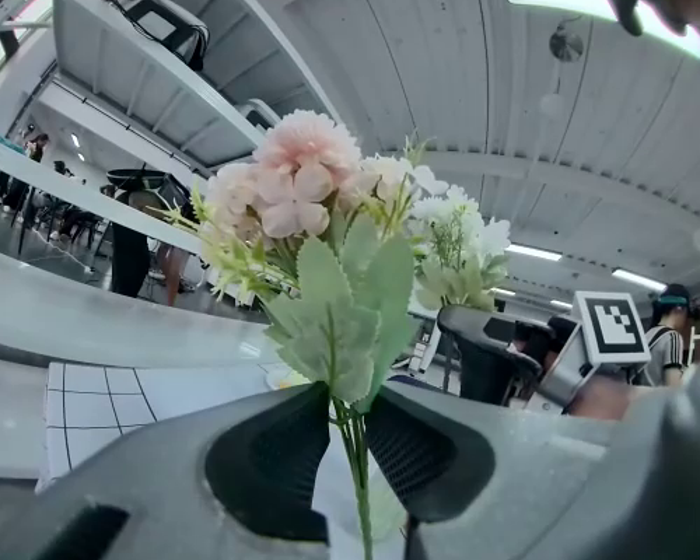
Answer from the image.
**Question:** If I drew a straight line from the spot at (181,122) to the spot at (238,107), how long would it be? Give it in cm. Number only.
**Answer:** 25.3

**Question:** depth from camera for the spot at (188,384)
Give it in cm. Number only.
**Answer:** 30.7

**Question:** For the spot at (531,223) and the spot at (367,86), whose distance to the camera is larger?
**Answer:** spot at (531,223)

**Question:** So how much further back is the spot at (224,156) than the spot at (181,122), then? Give it in cm. Number only.
**Answer:** 21.0

